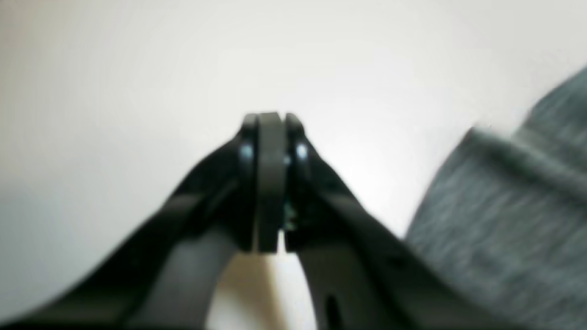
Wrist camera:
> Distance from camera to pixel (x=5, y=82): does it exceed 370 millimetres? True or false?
False
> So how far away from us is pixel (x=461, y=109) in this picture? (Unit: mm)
181 millimetres
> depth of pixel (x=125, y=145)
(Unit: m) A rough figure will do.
0.19 metres
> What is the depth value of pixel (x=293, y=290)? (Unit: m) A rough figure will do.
0.16 metres
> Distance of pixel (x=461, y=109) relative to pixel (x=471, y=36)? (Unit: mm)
48 millimetres
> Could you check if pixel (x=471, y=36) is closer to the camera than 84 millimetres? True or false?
False
